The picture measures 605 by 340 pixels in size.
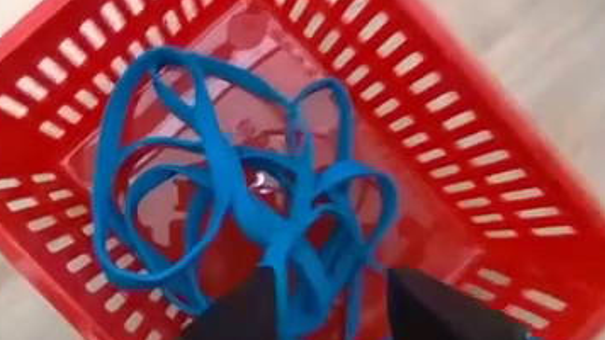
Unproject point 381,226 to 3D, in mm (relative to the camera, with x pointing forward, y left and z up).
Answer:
(188, -26, -20)

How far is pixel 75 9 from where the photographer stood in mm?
131

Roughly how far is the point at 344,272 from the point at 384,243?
0.061 ft

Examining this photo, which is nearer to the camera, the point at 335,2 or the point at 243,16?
the point at 335,2

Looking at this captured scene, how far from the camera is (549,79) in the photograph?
20.5 cm

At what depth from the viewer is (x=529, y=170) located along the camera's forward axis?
149 millimetres

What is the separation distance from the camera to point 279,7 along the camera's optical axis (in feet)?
0.606

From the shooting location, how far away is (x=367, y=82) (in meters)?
0.177

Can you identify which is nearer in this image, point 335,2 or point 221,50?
point 335,2

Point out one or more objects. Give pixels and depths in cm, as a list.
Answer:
- red basket [478, 126]: 15.1 cm

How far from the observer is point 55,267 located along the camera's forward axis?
0.128 meters

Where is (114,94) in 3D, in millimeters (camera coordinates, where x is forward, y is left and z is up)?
(171, 59, 24)

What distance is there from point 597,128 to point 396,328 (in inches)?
5.92

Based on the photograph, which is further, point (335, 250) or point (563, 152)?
point (563, 152)

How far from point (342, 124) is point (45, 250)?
102 millimetres

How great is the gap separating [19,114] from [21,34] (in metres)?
0.027

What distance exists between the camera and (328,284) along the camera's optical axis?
17.9cm

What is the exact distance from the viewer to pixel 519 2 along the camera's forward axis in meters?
0.205
